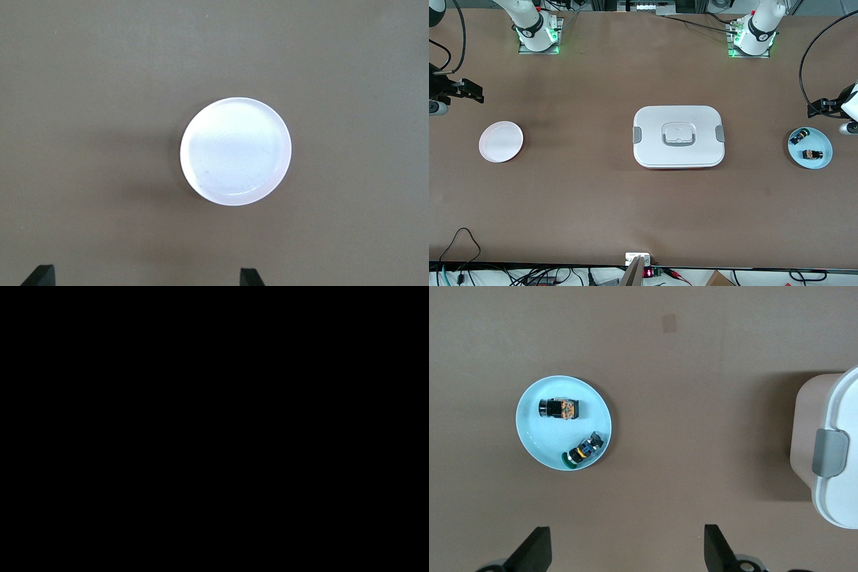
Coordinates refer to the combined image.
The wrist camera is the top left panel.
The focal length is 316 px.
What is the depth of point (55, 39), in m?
0.50
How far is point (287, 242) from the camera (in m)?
0.58
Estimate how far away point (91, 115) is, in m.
0.53
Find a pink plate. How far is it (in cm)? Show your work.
Location: (236, 151)
Edges: (180, 151), (291, 151)
Apparent span = 291 - 180 = 111 px
True span ≈ 18.5 cm
Depth = focal length * true span / apparent span = 316 * 18.5 / 111 = 52.7 cm
